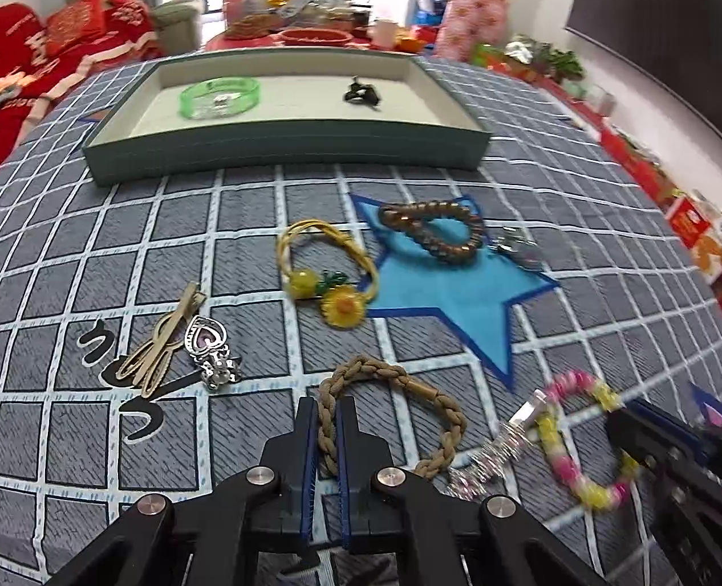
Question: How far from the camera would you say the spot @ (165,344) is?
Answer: 132 millimeters.

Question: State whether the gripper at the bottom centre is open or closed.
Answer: The gripper's jaws are closed or nearly closed, with the fingers almost together.

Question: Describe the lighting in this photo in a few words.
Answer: Indoor light, bright towards the back

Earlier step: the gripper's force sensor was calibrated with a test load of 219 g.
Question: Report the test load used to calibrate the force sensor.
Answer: 219 g

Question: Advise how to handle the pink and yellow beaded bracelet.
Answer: Grip it gently and lift it slowly so that the beaded loop isn't snagged or overstretched.

